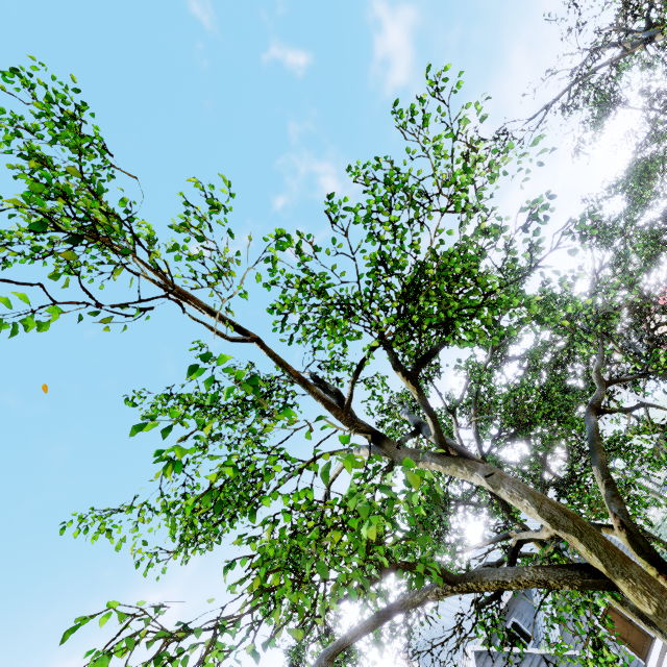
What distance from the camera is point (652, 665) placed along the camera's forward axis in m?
16.5

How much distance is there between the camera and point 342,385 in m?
10.4

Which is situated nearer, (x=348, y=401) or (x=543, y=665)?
(x=348, y=401)

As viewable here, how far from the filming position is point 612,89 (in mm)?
37812

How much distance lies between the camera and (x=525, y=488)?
501 cm

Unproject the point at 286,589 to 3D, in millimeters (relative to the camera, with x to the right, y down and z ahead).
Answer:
(-397, 2143, 2793)

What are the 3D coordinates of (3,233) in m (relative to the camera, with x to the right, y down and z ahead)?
(-5.84, -1.76, 5.90)

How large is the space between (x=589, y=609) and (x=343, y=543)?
265 inches

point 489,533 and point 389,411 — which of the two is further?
point 489,533

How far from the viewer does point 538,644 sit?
20.1 metres

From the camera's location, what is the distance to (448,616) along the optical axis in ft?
77.4

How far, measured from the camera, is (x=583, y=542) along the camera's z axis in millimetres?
4383

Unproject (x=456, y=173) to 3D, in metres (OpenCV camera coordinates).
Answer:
(1.82, -2.36, 4.91)

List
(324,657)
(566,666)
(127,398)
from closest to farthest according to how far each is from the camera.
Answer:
(324,657)
(127,398)
(566,666)

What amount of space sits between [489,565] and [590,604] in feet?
17.9

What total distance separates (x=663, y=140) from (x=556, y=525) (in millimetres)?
22467

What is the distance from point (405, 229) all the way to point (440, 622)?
28590 millimetres

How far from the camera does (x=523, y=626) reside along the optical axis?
20766 millimetres

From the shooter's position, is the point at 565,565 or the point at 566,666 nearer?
the point at 565,565

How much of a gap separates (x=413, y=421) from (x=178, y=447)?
6.41m

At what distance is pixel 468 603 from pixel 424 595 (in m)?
24.6

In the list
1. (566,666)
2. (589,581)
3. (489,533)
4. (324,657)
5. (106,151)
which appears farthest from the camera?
(489,533)

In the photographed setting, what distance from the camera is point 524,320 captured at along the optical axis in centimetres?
552
